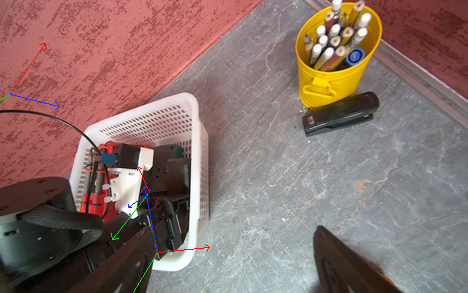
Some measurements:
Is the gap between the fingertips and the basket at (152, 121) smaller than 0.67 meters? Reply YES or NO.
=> YES
